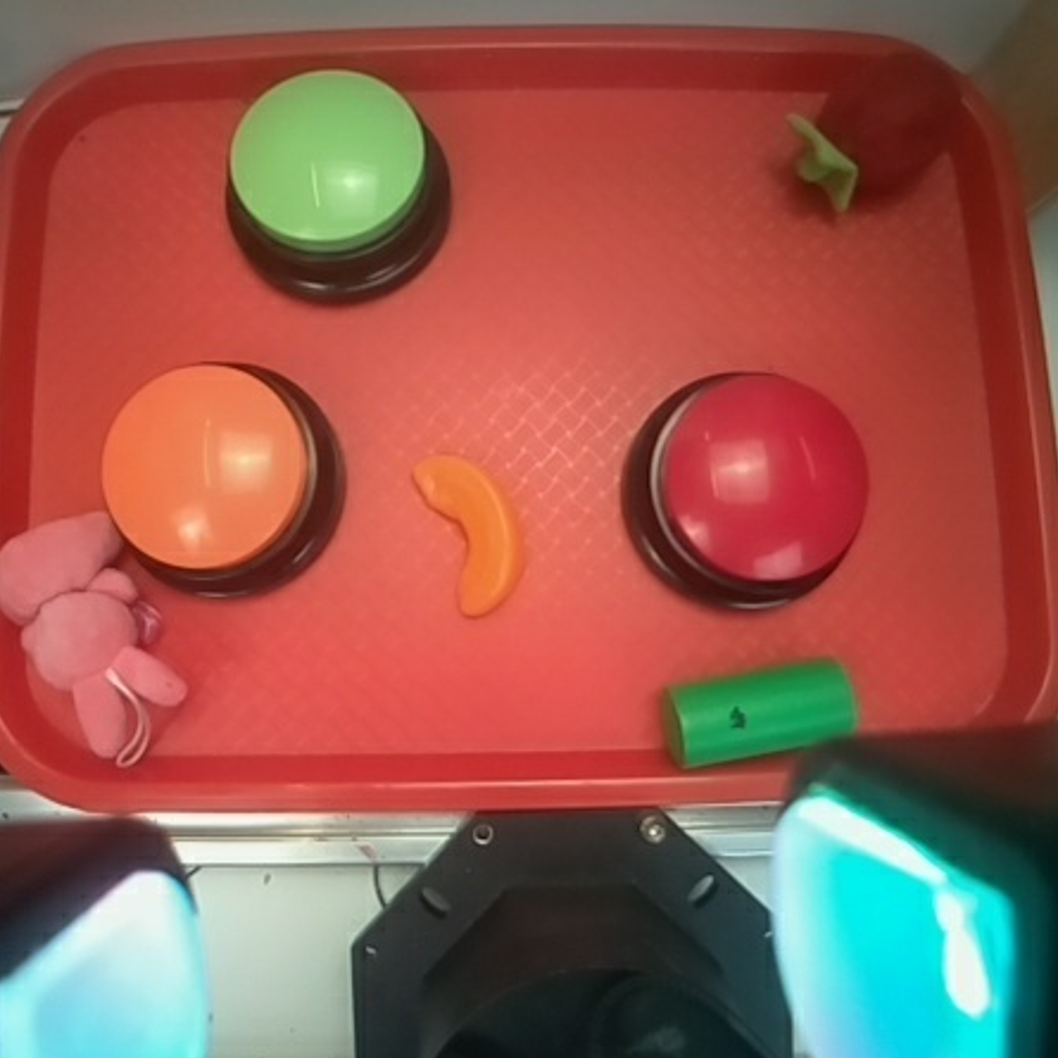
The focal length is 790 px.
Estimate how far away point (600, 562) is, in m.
0.30
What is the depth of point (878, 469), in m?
0.30
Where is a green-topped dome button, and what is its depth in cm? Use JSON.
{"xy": [326, 165], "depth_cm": 27.5}
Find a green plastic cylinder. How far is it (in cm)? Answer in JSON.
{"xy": [757, 712], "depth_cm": 26.4}
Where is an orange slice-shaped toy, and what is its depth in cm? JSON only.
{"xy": [474, 533], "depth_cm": 29.1}
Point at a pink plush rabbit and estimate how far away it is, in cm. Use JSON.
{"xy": [74, 621], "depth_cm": 26.5}
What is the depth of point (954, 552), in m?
0.30
